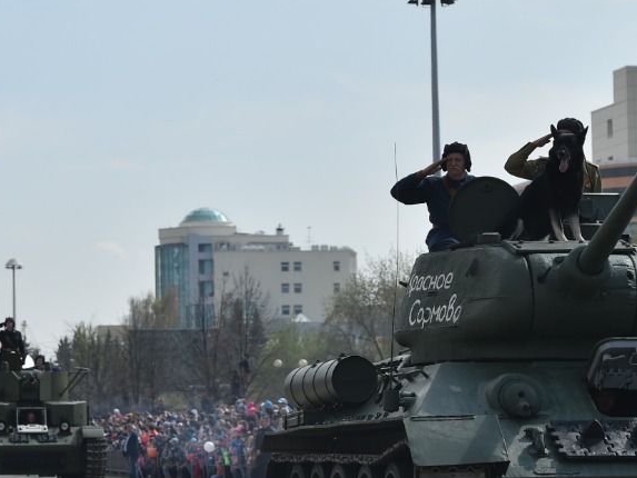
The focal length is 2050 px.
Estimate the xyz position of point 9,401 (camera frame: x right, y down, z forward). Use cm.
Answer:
(-555, 292, 3656)

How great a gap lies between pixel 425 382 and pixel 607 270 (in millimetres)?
1738

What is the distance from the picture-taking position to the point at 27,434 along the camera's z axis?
3572cm

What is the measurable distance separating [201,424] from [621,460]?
36370 mm

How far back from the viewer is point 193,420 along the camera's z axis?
5172 cm

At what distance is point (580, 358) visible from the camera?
15.5 meters

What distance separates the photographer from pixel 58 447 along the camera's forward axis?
36.0m

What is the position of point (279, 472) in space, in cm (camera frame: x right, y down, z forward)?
(-35, 212, 1848)

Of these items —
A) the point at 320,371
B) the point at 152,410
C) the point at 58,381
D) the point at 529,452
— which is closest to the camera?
the point at 529,452

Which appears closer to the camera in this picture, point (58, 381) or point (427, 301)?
point (427, 301)

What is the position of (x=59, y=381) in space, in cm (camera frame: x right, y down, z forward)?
(-470, 259, 3699)

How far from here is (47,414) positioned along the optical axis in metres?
36.4

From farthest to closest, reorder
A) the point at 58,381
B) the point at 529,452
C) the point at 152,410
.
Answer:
the point at 152,410
the point at 58,381
the point at 529,452

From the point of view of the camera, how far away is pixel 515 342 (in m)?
15.3

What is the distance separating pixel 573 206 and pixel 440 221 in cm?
115

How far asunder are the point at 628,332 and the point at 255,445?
27.0m

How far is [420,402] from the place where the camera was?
14481 millimetres

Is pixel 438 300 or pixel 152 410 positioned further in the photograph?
pixel 152 410

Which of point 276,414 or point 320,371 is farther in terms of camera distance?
point 276,414

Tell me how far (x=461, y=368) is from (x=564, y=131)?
2.00 meters

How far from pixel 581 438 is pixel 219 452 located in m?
31.5

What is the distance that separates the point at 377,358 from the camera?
76.2m

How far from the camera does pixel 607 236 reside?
15.0 m
